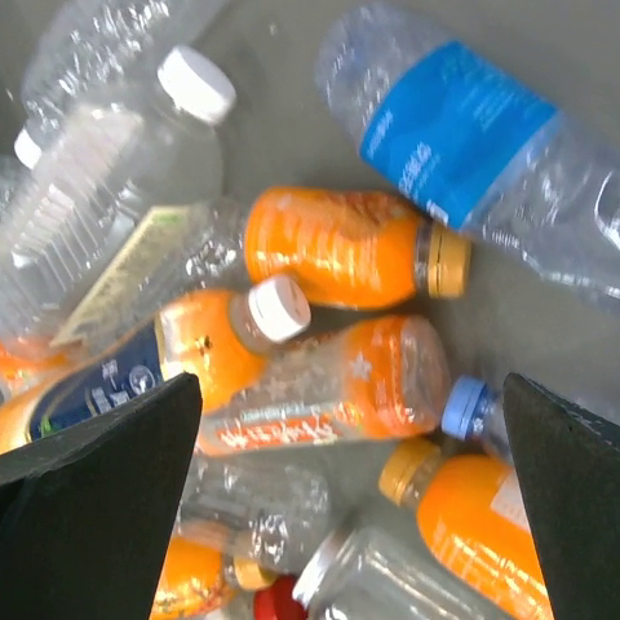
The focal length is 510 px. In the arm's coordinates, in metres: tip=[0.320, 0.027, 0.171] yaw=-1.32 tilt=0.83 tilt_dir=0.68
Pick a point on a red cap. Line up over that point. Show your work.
Red cap: pixel (274, 601)
Where the gripper would land: (467, 316)
Offset right in the image ≈ -0.121 m
Offset up in the image ≈ -0.204 m
Image right, in the arm's axes = (cos(yaw), sin(yaw)) = (cos(-1.32), sin(-1.32)) = (0.248, -0.969)
Image up, in the arm's axes = (-sin(yaw), cos(yaw)) = (0.969, 0.248)
Move = offset right × image right + offset up × image up = -0.121 × (0.248, -0.969) + (-0.204) × (0.969, 0.248) = (-0.228, 0.067) m
New position = tip + move = (0.320, 0.027) + (-0.228, 0.067) = (0.092, 0.094) m
Length of the move = √((-0.228)² + 0.067²) = 0.238 m
Lined up before the move (within 0.02 m)? 0.238 ≥ 0.02, so no
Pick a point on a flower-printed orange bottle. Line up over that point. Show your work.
Flower-printed orange bottle: pixel (373, 381)
Where the gripper would land: (467, 316)
Offset right in the image ≈ -0.033 m
Offset up in the image ≈ -0.028 m
Image right, in the arm's axes = (cos(yaw), sin(yaw)) = (cos(-1.32), sin(-1.32)) = (0.248, -0.969)
Image up, in the arm's axes = (-sin(yaw), cos(yaw)) = (0.969, 0.248)
Move = offset right × image right + offset up × image up = -0.033 × (0.248, -0.969) + (-0.028) × (0.969, 0.248) = (-0.035, 0.025) m
New position = tip + move = (0.320, 0.027) + (-0.035, 0.025) = (0.285, 0.052) m
Length of the move = √((-0.035)² + 0.025²) = 0.043 m
Lined up before the move (within 0.02 m)? 0.043 ≥ 0.02, so no
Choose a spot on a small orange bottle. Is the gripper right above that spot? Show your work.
Small orange bottle: pixel (463, 497)
Where the gripper would land: (467, 316)
Offset right in the image ≈ 0.010 m
Offset up in the image ≈ -0.089 m
Image right, in the arm's axes = (cos(yaw), sin(yaw)) = (cos(-1.32), sin(-1.32)) = (0.248, -0.969)
Image up, in the arm's axes = (-sin(yaw), cos(yaw)) = (0.969, 0.248)
Move = offset right × image right + offset up × image up = 0.010 × (0.248, -0.969) + (-0.089) × (0.969, 0.248) = (-0.084, -0.032) m
New position = tip + move = (0.320, 0.027) + (-0.084, -0.032) = (0.236, -0.005) m
Length of the move = √((-0.084)² + (-0.032)²) = 0.090 m
Lined up (within 0.02 m)? 0.090 ≥ 0.02, so no
